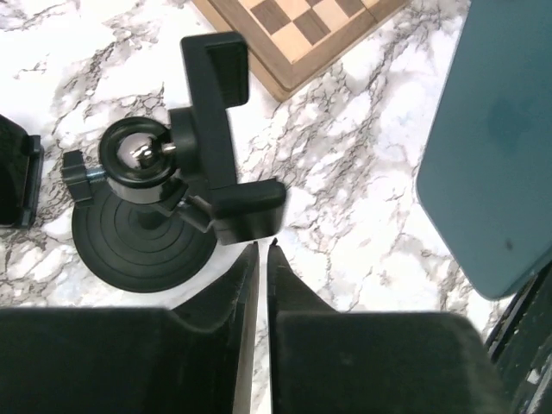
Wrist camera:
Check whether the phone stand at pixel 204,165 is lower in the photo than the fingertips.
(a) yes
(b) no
(b) no
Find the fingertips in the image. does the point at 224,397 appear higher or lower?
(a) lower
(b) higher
(a) lower
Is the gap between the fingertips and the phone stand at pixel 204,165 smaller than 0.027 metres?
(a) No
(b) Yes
(a) No
